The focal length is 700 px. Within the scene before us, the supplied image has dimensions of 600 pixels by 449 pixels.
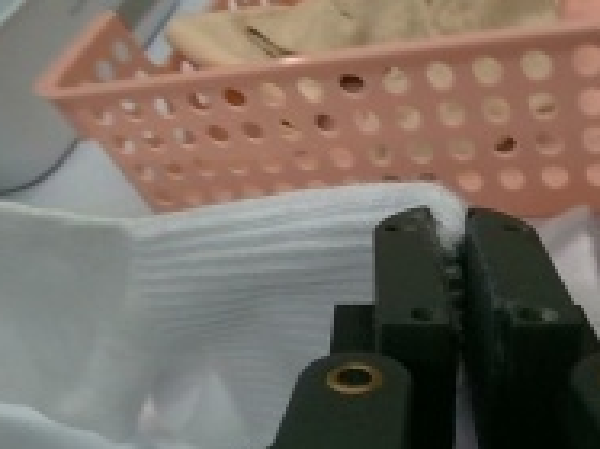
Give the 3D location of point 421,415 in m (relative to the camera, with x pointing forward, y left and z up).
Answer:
(0.077, -0.014, -0.022)

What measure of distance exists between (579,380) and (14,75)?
36.6 centimetres

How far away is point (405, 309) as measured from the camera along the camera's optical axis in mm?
79

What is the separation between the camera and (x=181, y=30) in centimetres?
33.7

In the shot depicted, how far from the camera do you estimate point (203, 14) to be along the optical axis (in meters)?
0.354

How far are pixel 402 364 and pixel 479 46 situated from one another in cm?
14.5

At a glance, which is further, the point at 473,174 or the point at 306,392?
the point at 473,174

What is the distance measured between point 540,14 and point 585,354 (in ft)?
0.899

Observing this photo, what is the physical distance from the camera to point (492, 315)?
0.078 metres

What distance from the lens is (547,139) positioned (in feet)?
0.734

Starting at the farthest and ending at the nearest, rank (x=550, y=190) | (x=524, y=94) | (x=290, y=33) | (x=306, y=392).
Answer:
(x=290, y=33) > (x=550, y=190) > (x=524, y=94) > (x=306, y=392)

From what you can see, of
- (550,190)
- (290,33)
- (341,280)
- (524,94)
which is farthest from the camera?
(290,33)

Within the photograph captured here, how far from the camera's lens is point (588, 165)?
0.224m

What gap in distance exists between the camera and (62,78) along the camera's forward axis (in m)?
0.287

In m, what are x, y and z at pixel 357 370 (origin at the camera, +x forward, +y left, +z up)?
(0.072, -0.006, -0.015)

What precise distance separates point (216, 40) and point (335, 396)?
0.292m

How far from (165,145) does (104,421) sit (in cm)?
11.4

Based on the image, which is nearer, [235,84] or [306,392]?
[306,392]

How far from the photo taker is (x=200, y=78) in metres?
0.245

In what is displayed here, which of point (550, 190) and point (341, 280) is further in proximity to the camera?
point (550, 190)

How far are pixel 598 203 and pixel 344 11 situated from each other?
16.9 centimetres

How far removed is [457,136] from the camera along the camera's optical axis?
0.232m

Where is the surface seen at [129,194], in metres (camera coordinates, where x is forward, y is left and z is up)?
(0.363, 0.083, 0.015)
